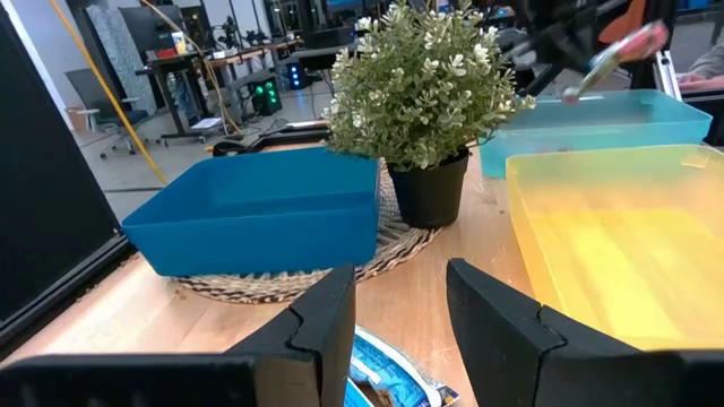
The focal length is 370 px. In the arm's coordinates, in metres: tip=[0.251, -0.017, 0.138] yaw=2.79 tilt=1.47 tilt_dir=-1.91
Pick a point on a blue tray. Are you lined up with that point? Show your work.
Blue tray: at (298, 215)
Going straight down, the gripper lands: below the picture
Offset right in the picture ≈ -0.078 m
Offset up in the picture ≈ 0.201 m
Picture right, in the arm's axes = (cos(yaw), sin(yaw)) = (cos(2.79), sin(2.79)) = (-0.939, 0.344)
Picture up, in the arm's axes = (-sin(yaw), cos(yaw)) = (-0.344, -0.939)
Move = offset right × picture right + offset up × picture up = -0.078 × (-0.939, 0.344) + 0.201 × (-0.344, -0.939) = (0.004, -0.216) m
Target = tip + move = (0.251, -0.017) + (0.004, -0.216) = (0.255, -0.233) m
Distance to move = √(0.004² + (-0.216)²) = 0.216 m
Lined up (within 0.02 m)? 0.216 ≥ 0.02, so no
